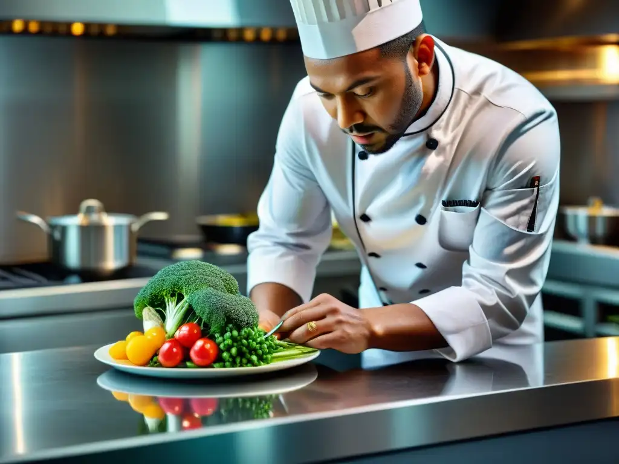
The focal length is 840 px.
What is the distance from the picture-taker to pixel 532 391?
1325mm

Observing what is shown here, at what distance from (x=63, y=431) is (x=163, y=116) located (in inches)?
112

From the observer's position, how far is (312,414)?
117cm

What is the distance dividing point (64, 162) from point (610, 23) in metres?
2.39

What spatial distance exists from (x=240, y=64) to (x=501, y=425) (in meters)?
2.91

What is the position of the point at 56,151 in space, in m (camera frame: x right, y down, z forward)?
(-1.08, -0.34, 3.60)

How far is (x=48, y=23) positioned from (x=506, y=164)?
2.30 metres

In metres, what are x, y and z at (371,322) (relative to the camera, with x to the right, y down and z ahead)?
(0.11, 0.17, 1.55)

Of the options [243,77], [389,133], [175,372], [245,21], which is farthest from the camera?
[243,77]

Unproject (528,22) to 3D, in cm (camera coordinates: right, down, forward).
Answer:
(101, -97, 390)

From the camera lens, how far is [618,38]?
12.2 ft

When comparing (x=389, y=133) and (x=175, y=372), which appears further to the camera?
(x=389, y=133)

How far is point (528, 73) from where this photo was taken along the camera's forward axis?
4.20 metres

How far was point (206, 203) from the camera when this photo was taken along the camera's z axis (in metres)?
3.90

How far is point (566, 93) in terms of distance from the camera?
4.09 metres

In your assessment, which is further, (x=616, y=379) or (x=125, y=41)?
(x=125, y=41)

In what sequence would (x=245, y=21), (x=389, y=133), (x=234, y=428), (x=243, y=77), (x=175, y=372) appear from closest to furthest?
(x=234, y=428)
(x=175, y=372)
(x=389, y=133)
(x=245, y=21)
(x=243, y=77)

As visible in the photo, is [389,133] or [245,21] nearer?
[389,133]

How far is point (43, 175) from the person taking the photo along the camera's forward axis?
3.58 m

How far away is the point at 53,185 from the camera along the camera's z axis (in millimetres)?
3592

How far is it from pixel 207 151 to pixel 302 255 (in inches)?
76.4

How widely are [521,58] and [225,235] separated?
1.79m

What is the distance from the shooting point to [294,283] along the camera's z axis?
6.56ft
